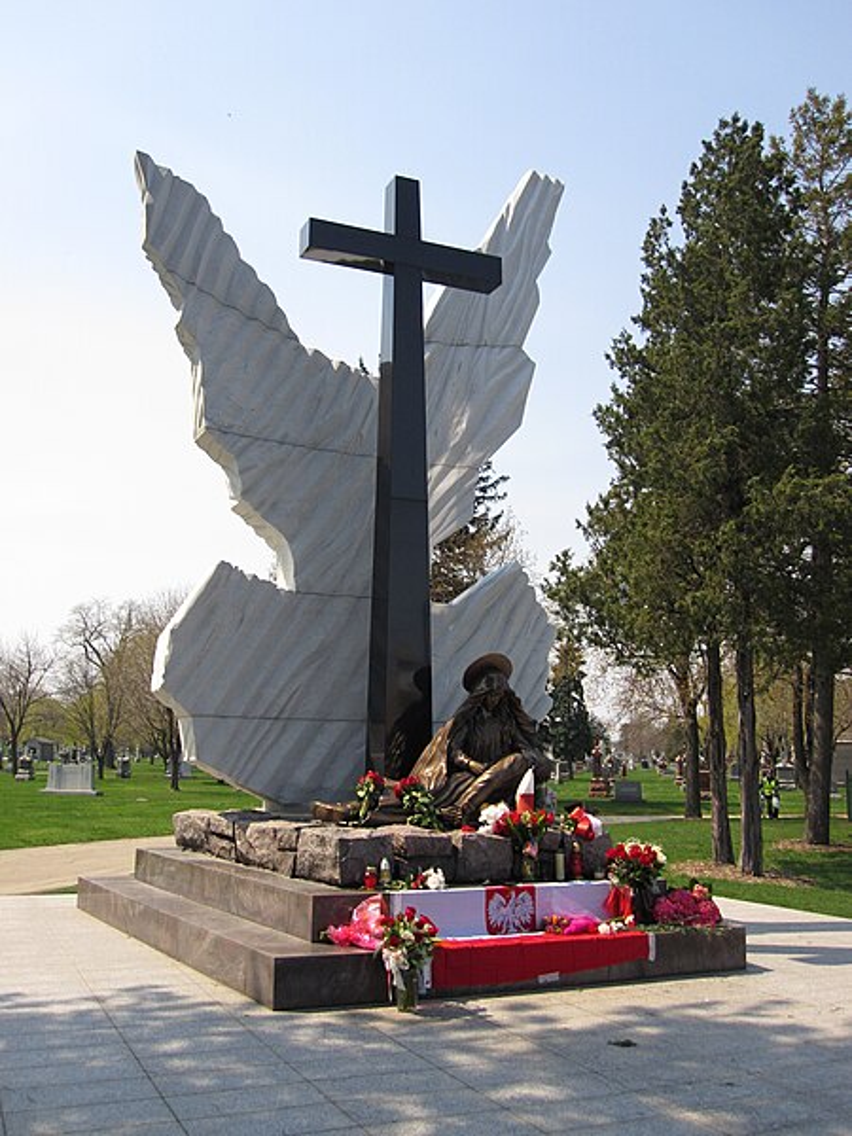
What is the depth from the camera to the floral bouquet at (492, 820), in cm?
854.7
